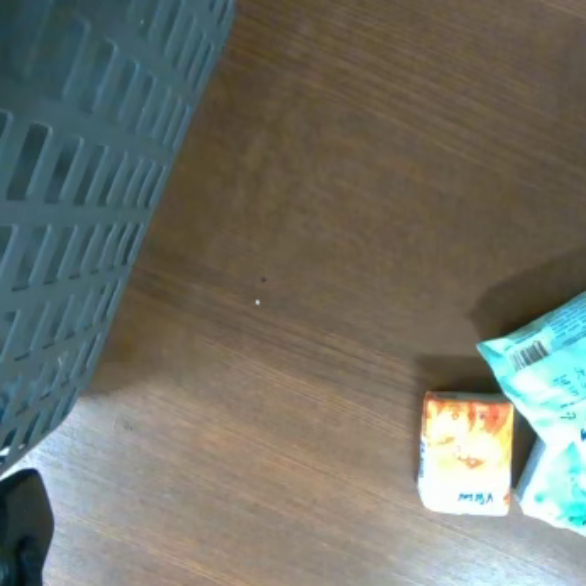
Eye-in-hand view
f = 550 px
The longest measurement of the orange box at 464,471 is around 7.8 cm.
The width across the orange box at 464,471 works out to 5.6 cm.
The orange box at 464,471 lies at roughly 34.7 cm from the camera.
